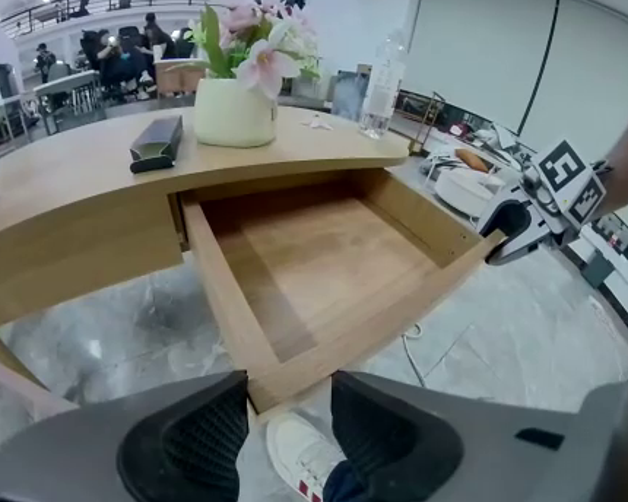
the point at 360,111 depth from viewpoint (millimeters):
2759
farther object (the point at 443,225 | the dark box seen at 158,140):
point at 443,225
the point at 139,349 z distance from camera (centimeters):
43.5
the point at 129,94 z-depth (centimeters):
220.5
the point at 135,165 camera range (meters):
0.163
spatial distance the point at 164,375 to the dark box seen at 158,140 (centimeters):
51.6
